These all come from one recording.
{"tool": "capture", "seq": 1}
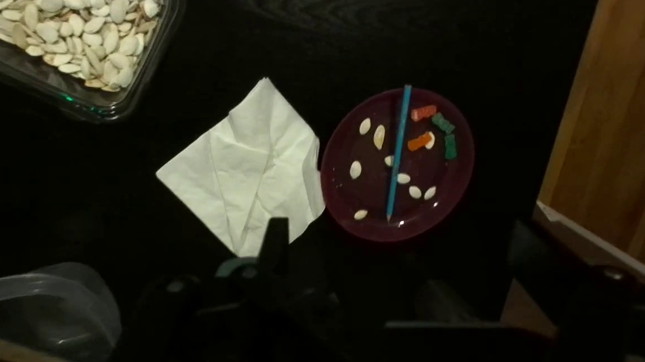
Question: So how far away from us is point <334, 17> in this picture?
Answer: 16.6 inches

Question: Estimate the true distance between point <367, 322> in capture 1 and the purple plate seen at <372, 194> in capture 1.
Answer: 7.7 inches

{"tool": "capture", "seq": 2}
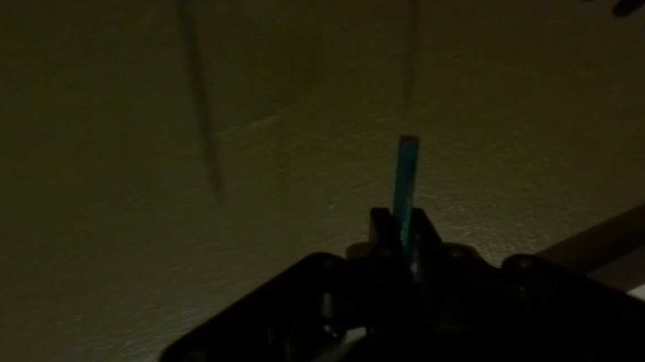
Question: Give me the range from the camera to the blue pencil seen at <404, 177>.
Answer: 6.4 inches

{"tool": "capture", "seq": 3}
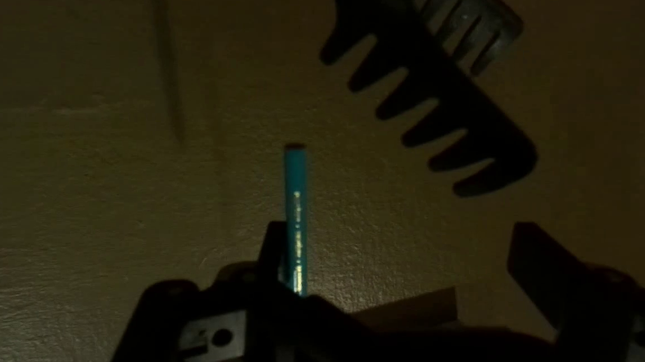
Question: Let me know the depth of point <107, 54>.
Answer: 9.7 inches

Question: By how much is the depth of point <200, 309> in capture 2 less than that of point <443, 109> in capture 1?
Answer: 6.0 inches

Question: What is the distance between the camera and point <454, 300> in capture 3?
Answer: 14.6 inches

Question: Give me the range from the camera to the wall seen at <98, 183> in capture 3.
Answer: 10.3 inches

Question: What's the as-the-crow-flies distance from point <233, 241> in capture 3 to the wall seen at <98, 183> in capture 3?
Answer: 3.8 inches

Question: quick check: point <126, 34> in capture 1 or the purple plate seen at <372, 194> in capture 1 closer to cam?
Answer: point <126, 34> in capture 1

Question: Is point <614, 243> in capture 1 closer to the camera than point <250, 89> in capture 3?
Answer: no

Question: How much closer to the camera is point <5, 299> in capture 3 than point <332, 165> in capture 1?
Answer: 8.3 inches

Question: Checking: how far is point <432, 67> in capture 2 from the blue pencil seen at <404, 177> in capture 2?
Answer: 6.6 inches

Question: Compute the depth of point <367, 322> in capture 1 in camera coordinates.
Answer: 22.6 inches

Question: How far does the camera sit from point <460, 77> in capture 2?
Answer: 12.0 inches

